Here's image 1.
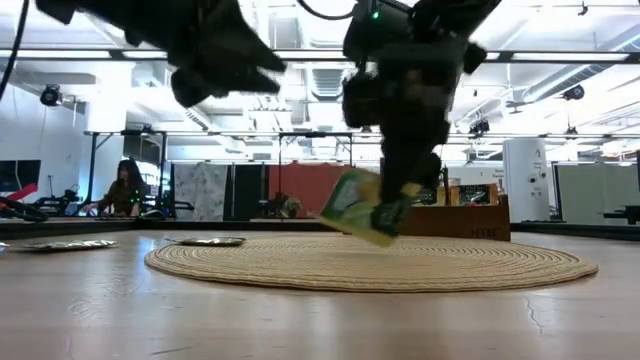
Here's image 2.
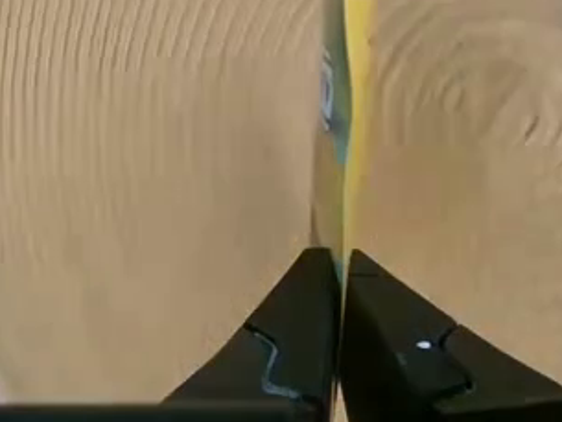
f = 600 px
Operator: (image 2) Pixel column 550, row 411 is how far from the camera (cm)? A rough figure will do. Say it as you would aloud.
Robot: Four centimetres.
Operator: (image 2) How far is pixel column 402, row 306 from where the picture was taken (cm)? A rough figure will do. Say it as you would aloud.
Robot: Eight centimetres.
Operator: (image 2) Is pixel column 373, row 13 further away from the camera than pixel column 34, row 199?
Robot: No.
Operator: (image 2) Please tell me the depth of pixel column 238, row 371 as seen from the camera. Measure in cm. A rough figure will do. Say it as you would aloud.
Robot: Seven centimetres.
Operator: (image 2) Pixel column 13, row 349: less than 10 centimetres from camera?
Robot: No.
